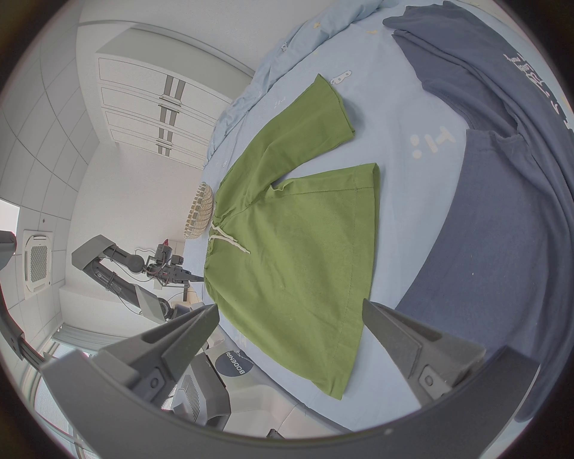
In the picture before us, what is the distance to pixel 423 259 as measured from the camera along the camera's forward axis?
105 mm

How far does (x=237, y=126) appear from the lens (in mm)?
716

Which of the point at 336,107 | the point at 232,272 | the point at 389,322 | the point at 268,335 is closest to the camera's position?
the point at 389,322

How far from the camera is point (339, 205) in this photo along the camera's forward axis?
6.84 inches

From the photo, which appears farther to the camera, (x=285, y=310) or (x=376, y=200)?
(x=285, y=310)

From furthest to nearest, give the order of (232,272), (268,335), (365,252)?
(232,272) > (268,335) > (365,252)

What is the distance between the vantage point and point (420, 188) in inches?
4.57

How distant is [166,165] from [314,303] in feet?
10.383

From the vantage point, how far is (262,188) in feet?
0.939

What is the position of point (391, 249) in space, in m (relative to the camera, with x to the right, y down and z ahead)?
(0.100, 0.018, 0.130)

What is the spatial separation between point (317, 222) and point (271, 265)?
0.110 meters

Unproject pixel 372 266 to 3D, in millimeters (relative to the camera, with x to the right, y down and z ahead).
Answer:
(83, 35, 137)

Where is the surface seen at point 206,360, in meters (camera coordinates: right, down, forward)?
(-0.162, 0.264, 0.235)

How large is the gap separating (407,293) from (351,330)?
64mm

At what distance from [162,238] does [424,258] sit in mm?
3802

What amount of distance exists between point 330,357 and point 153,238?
3.766 m

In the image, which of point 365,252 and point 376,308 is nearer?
point 376,308

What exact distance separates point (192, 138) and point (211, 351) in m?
2.149

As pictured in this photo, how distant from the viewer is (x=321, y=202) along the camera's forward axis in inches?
7.63

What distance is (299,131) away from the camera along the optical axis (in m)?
0.215

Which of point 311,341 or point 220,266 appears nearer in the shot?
point 311,341

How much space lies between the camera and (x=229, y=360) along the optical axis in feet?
0.800

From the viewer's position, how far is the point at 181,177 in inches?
96.56
